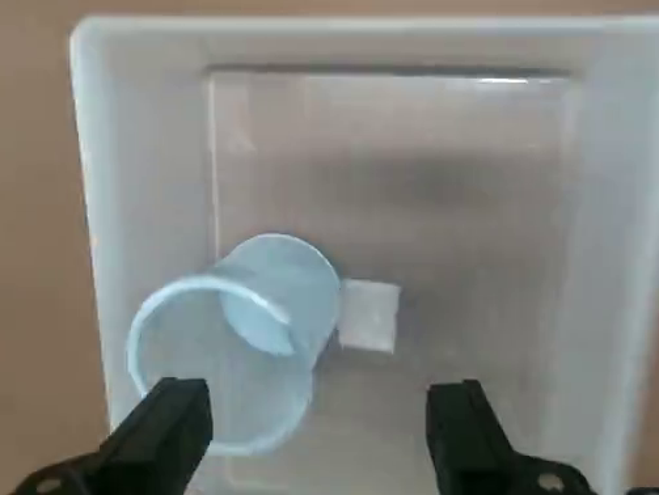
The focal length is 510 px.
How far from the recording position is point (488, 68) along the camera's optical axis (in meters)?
0.268

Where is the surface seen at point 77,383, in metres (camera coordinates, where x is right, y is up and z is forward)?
(-0.185, -0.100, 0.385)

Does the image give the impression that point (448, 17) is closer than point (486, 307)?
Yes

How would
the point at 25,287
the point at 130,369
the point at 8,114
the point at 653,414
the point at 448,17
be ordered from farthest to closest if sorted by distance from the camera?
the point at 25,287
the point at 8,114
the point at 653,414
the point at 448,17
the point at 130,369

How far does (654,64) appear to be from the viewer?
0.612 feet

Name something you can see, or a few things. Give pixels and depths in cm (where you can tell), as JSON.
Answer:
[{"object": "small white label", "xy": [367, 316], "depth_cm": 32.2}, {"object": "blue pencil holder", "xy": [248, 345], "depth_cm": 34.3}, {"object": "clear plastic box", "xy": [384, 39]}]

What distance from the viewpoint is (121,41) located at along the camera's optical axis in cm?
21.7

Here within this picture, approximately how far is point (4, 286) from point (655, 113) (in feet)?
1.356

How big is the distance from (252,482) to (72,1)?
342 mm

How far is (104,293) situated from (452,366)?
0.675 ft

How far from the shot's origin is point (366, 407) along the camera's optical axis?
34.0cm

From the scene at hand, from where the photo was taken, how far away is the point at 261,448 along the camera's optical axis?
24.3cm

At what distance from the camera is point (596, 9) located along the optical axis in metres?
0.254

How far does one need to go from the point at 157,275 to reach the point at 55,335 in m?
0.154

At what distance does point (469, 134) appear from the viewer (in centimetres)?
28.1

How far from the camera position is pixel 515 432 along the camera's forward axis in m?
0.324

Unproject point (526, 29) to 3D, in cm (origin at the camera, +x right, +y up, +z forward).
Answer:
(7.2, 8.1, 18.0)

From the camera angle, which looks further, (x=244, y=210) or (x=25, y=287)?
(x=25, y=287)
